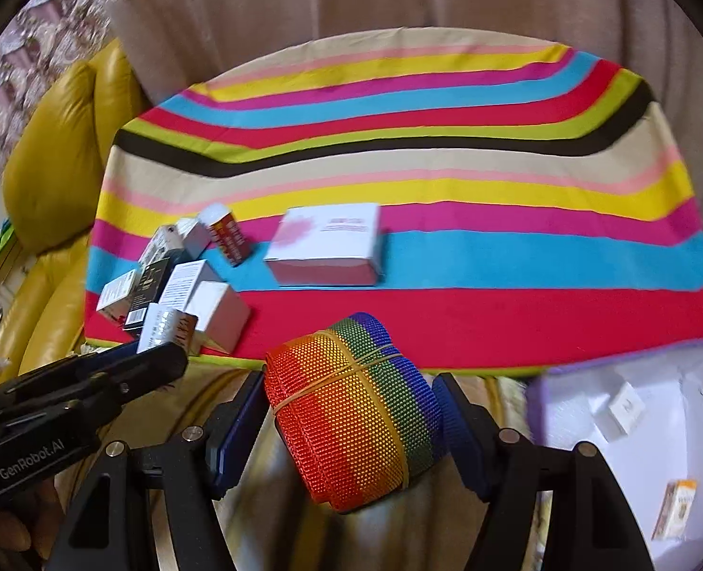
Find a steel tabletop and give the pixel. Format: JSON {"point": null}
